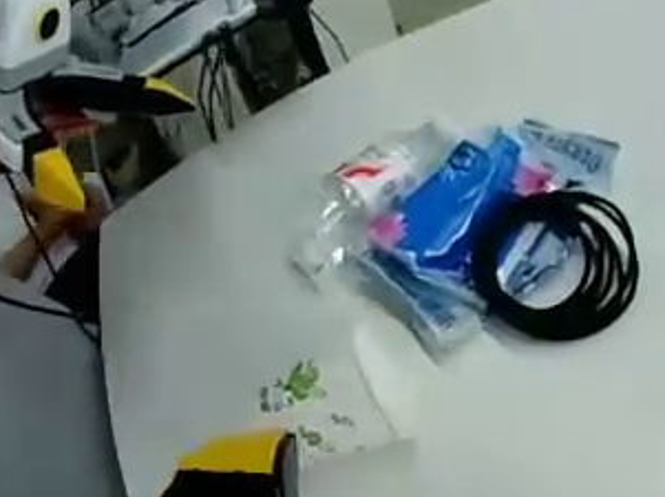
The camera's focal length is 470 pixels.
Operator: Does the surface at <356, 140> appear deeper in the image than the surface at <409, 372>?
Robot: Yes
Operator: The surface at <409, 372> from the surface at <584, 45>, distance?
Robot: 46.9 cm
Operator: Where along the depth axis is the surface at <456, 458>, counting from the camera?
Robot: 23.7 cm
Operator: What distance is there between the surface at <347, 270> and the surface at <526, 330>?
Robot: 15.5 cm
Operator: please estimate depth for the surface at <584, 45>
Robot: 48.4 cm
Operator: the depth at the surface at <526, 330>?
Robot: 26.0 cm
